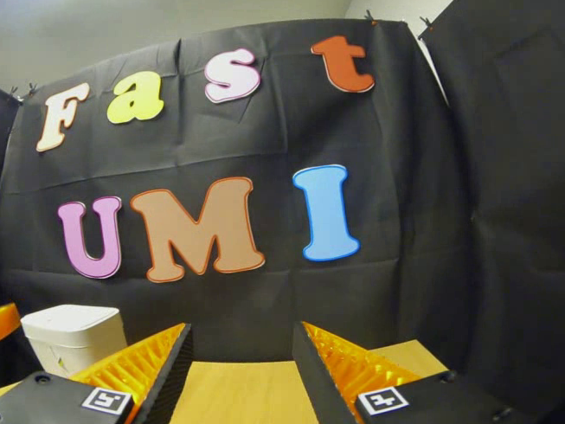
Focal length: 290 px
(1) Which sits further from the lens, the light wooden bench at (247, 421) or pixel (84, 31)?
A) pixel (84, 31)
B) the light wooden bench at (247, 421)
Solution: A) pixel (84, 31)
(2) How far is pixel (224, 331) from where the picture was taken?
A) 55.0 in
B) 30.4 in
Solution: B) 30.4 in
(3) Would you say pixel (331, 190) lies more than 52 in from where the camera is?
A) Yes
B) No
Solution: B) No
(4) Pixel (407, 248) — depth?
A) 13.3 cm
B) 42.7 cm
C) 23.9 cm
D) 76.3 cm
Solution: D) 76.3 cm
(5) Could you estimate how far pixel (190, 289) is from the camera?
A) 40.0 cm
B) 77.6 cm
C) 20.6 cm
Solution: B) 77.6 cm
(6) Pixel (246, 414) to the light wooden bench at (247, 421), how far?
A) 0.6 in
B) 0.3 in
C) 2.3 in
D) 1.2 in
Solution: D) 1.2 in
